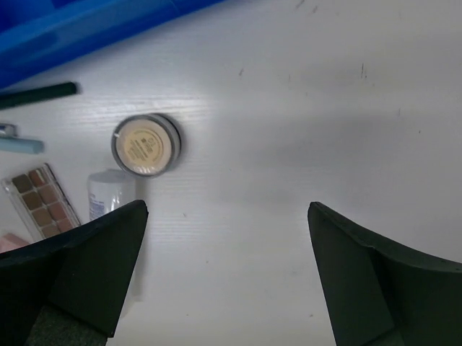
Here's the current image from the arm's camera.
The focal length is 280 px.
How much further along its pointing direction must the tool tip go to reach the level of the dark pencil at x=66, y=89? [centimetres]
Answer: 15.4
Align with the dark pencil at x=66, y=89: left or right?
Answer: left
